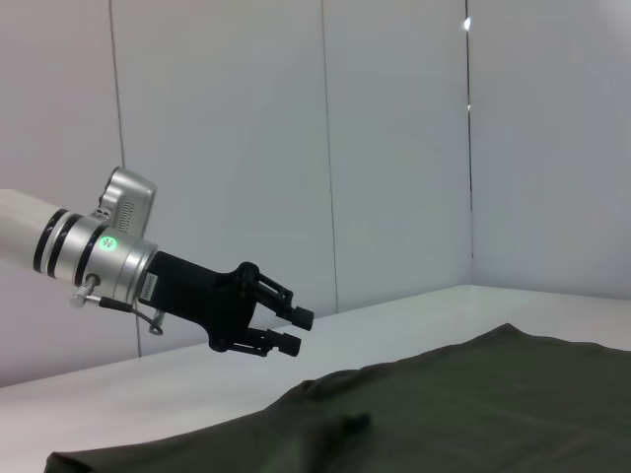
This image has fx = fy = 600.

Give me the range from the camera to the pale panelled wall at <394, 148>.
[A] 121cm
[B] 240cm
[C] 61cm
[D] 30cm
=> [A] 121cm
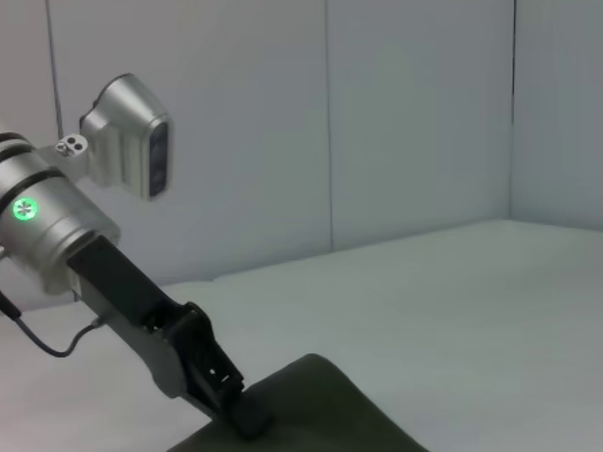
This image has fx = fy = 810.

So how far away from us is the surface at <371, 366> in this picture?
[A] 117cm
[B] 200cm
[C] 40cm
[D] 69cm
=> [D] 69cm
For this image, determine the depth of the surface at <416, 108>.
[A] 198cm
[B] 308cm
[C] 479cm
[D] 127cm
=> [D] 127cm
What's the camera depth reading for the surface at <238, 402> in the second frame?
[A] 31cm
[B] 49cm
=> [B] 49cm
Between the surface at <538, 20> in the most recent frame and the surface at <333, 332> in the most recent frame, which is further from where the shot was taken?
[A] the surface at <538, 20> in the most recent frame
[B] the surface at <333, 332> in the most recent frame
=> [A] the surface at <538, 20> in the most recent frame
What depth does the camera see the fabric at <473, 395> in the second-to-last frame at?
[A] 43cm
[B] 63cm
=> [B] 63cm
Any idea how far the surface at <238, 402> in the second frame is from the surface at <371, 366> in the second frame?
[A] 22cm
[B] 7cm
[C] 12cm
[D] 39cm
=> [A] 22cm
